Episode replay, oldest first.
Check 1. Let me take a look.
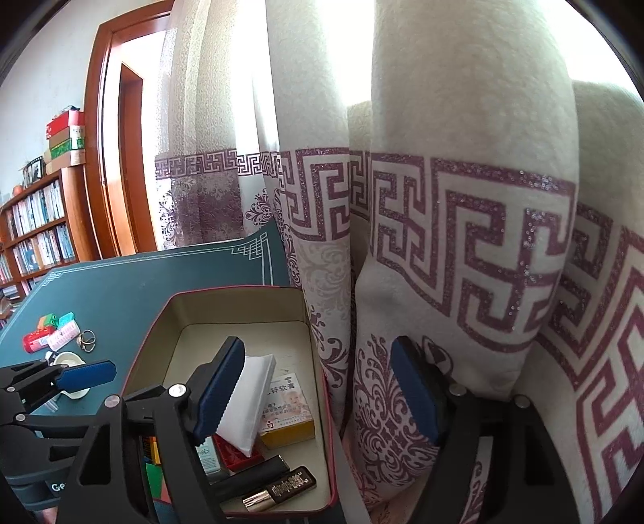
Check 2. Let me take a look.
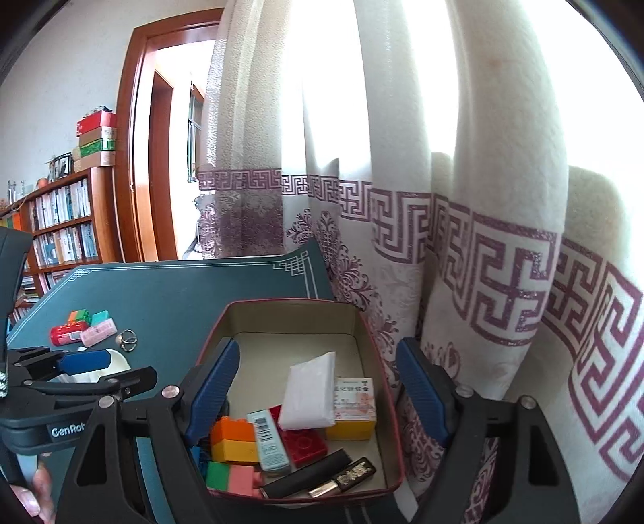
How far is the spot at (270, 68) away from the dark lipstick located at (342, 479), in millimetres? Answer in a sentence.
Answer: The segment joining the spot at (270, 68) and the dark lipstick located at (342, 479) has a length of 713 millimeters.
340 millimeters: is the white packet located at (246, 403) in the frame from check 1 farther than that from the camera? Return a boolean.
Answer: false
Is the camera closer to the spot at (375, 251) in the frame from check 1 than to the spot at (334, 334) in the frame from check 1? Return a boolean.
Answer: true
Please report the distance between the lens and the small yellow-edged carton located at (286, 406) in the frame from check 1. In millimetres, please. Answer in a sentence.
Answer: The small yellow-edged carton located at (286, 406) in the frame from check 1 lies at roughly 175 millimeters from the camera.
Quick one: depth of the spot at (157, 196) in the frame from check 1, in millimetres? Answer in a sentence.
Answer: The distance from the camera to the spot at (157, 196) in the frame from check 1 is 481 millimeters.
